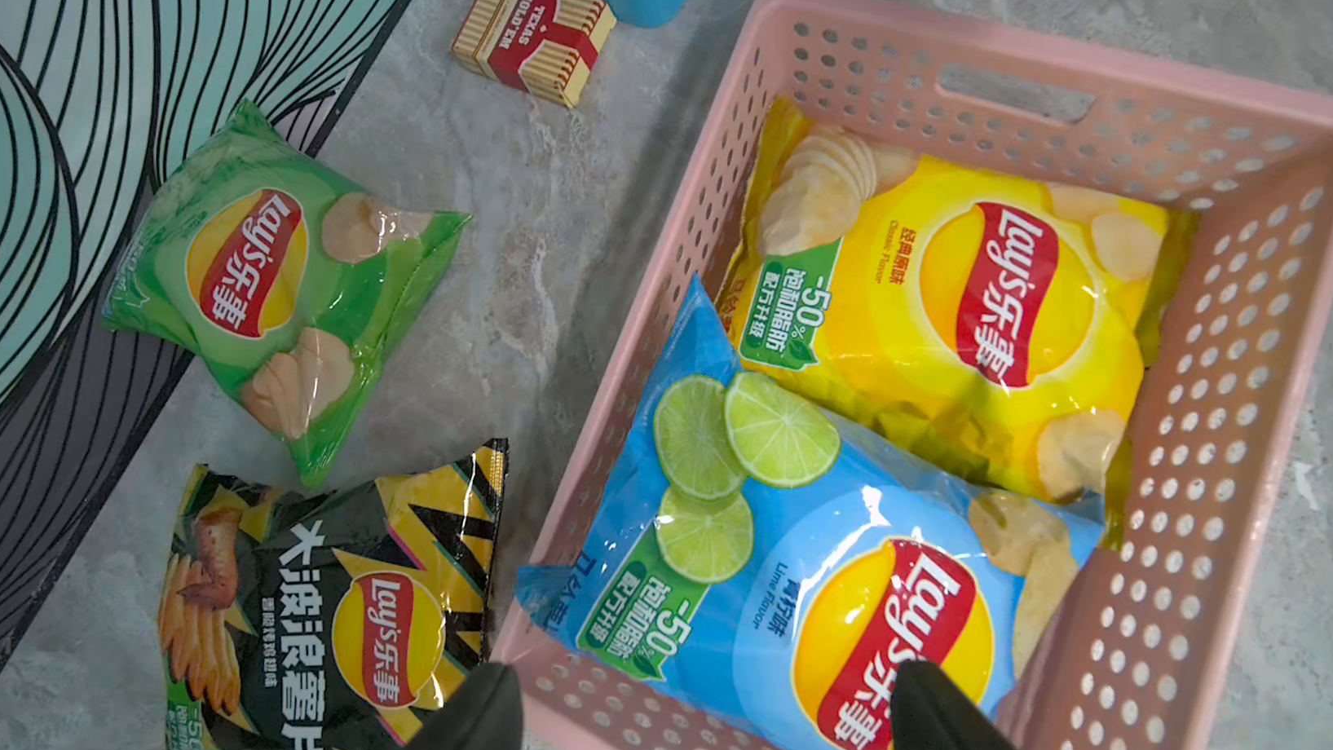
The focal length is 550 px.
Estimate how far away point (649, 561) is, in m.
0.208
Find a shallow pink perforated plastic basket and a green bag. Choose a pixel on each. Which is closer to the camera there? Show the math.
Shallow pink perforated plastic basket: pixel (1260, 153), depth ≈ 23.4 cm
Green bag: pixel (276, 269), depth ≈ 30.9 cm
Comparison: 23.4 < 30.9
Closer: shallow pink perforated plastic basket
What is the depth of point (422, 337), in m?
0.363
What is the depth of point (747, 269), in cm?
27.4
